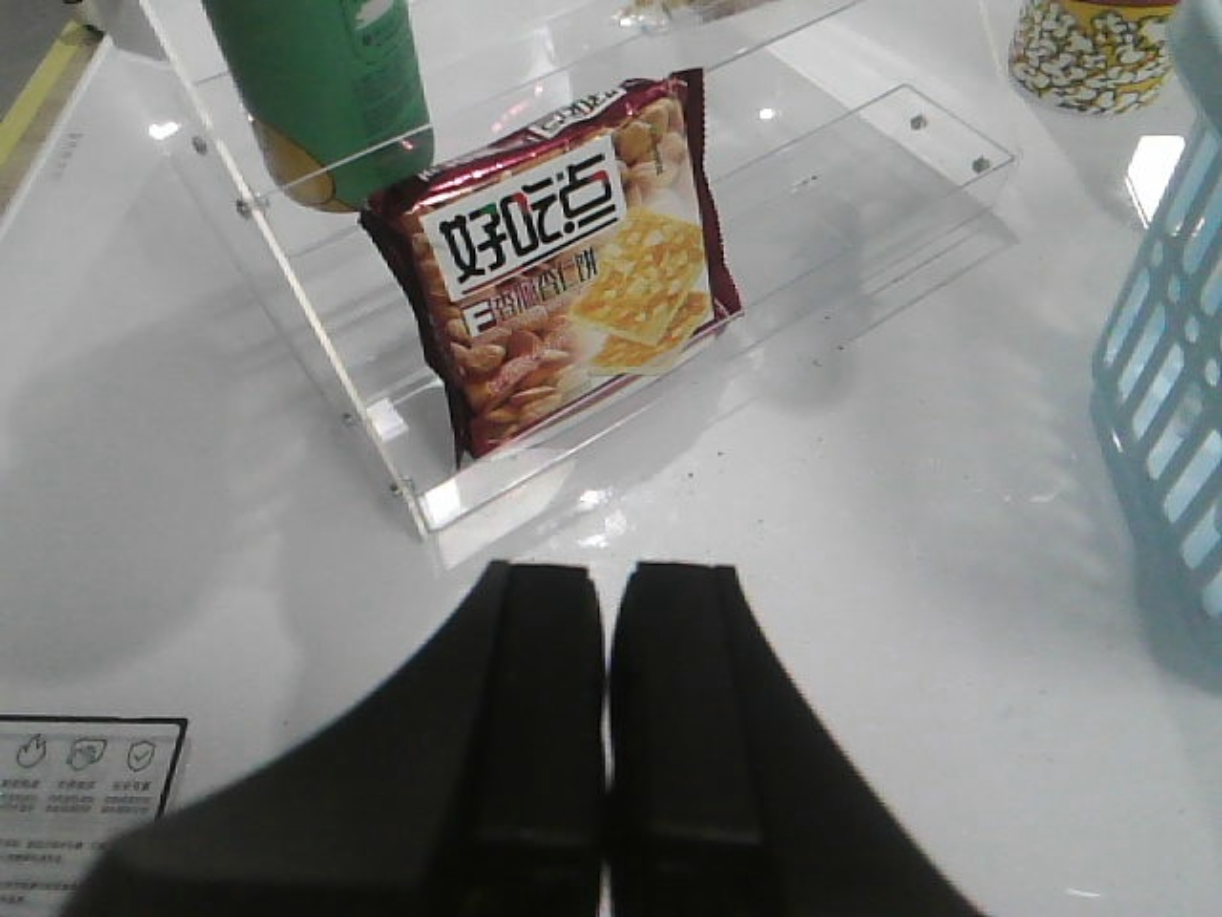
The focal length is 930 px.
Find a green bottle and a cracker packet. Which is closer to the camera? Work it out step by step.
Green bottle: pixel (325, 71), depth ≈ 31.4 cm
Cracker packet: pixel (554, 256), depth ≈ 35.9 cm
Depths: 31.4 < 35.9
Closer: green bottle
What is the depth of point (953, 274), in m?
0.475
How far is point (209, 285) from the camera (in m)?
0.482
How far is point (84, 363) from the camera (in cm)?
45.2
